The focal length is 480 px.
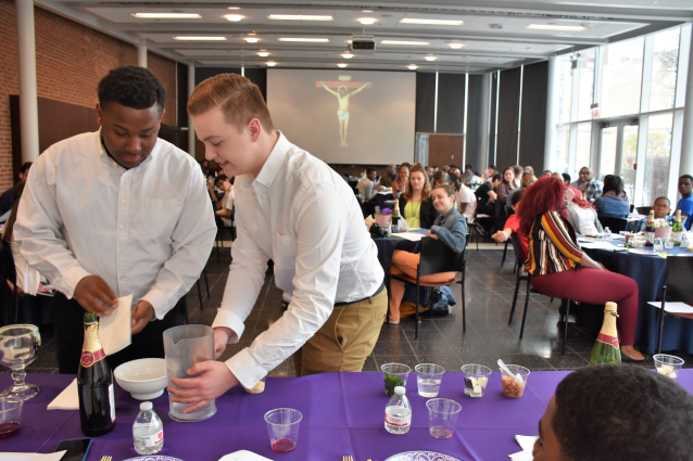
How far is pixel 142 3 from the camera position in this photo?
28.3 ft

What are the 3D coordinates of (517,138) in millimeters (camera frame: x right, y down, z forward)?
(5325, -2876, 15024)

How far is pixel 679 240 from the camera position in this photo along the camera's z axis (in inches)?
176

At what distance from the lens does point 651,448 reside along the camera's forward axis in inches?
25.3

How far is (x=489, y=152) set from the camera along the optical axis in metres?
16.6

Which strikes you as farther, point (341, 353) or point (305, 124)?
point (305, 124)

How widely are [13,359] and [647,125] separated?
12.0 m

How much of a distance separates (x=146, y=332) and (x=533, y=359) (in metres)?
3.03

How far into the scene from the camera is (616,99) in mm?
11310

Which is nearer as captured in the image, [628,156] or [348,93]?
[628,156]

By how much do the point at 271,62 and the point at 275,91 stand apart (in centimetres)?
106

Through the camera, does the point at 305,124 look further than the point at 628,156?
Yes

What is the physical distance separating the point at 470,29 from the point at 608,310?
34.5 ft

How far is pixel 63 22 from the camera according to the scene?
9.91 meters

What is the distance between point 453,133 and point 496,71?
2.44 metres

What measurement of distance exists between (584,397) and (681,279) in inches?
138

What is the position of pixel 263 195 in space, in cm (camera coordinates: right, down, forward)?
(-25, -11, 147)

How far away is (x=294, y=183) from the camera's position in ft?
4.58

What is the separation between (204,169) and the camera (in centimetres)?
1355

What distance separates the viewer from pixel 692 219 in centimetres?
593

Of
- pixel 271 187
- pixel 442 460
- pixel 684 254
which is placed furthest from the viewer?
pixel 684 254

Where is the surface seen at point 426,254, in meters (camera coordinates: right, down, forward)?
(0.69, 0.21, 4.16)

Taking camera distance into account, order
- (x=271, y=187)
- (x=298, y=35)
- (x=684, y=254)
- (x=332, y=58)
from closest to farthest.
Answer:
1. (x=271, y=187)
2. (x=684, y=254)
3. (x=298, y=35)
4. (x=332, y=58)
